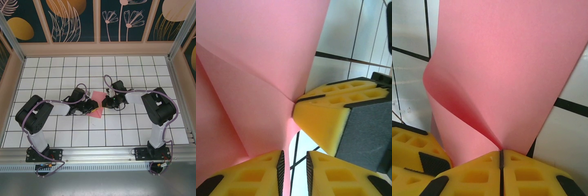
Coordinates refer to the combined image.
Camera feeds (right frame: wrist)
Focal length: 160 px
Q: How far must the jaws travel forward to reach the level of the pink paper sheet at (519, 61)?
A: 6 millimetres
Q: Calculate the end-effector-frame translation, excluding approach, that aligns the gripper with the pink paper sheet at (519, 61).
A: 8 millimetres to the right, 55 millimetres up
